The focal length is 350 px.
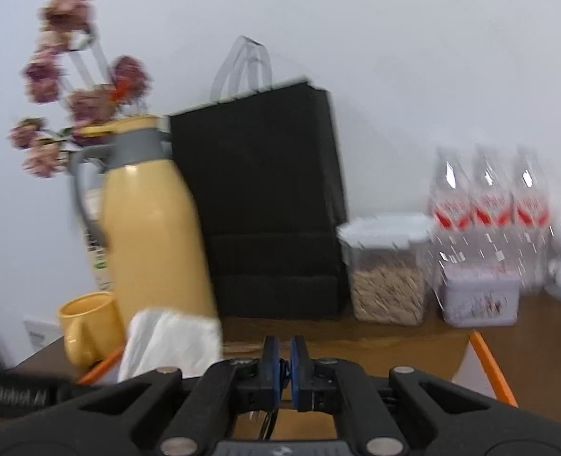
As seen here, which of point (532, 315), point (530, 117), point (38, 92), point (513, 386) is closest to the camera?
point (513, 386)

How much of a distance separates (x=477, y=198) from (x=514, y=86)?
7.74 inches

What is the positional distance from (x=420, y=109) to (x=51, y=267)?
104.6 centimetres

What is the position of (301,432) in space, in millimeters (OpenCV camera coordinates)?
(18, 174, 264)

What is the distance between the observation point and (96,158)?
0.39 metres

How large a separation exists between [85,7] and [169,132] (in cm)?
25.1

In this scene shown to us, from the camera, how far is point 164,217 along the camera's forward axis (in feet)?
1.37

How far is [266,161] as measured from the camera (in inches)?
18.74

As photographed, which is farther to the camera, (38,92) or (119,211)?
(38,92)

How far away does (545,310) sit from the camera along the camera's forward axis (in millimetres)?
380

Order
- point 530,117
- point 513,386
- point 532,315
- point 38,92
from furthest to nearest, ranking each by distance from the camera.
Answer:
point 38,92
point 530,117
point 532,315
point 513,386

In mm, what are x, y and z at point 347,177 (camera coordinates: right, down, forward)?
(107, -82, 552)

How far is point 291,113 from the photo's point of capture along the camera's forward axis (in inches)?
17.40

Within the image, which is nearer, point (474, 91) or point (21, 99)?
point (474, 91)

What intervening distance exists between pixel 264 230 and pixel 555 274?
1.518 feet

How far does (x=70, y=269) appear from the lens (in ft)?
2.83

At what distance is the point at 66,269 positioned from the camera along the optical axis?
87.1 cm

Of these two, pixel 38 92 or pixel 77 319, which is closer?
pixel 77 319

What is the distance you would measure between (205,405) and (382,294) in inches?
15.49

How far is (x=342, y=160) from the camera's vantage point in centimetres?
54.8

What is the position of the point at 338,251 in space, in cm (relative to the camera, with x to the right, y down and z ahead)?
(7.9, 3.2, 47.2)

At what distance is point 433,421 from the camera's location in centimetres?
5.8

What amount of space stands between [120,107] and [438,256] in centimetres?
50.7
